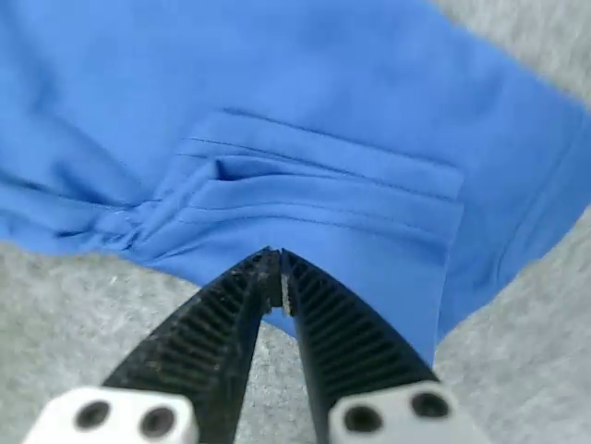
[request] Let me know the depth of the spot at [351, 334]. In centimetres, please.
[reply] 9.6 centimetres.
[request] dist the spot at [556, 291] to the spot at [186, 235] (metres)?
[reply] 0.168 metres.
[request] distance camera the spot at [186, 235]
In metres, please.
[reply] 0.172 metres.
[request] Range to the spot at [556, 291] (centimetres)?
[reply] 19.3 centimetres.
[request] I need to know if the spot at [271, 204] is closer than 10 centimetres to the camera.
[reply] Nope.
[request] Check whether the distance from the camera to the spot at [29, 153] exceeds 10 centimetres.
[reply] Yep.
